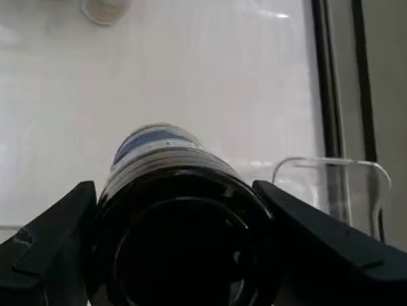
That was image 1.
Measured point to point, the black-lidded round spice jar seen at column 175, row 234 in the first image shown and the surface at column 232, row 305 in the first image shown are 2.0 centimetres apart.
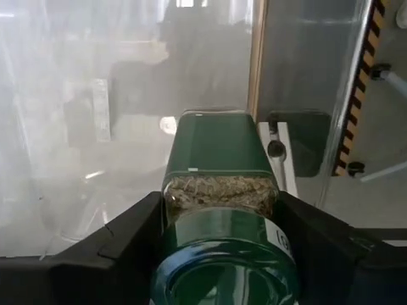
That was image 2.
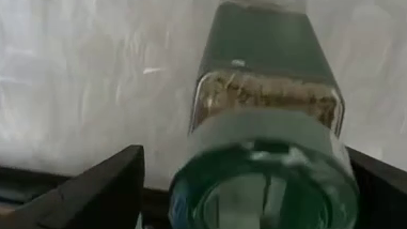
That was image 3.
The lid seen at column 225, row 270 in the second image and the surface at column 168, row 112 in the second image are 12.0 centimetres apart.
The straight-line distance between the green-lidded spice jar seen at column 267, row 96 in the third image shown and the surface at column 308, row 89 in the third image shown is 1.2 centimetres.
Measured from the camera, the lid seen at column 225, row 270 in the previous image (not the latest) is 7.3 centimetres away.
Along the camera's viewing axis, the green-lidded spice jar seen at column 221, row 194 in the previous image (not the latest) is 9.7 centimetres out.
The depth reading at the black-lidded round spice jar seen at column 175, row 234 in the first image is 7.7 centimetres.
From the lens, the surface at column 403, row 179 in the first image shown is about 196.3 centimetres away.
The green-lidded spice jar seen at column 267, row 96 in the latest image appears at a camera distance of 9.7 centimetres.
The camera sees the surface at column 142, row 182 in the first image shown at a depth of 7.5 centimetres.
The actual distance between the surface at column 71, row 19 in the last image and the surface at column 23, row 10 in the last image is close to 2.6 centimetres.
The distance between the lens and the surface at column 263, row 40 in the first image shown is 55.7 centimetres.
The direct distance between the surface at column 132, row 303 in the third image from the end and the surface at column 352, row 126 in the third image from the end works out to 174.4 centimetres.
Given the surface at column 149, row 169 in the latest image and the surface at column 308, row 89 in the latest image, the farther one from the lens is the surface at column 149, row 169 in the latest image.
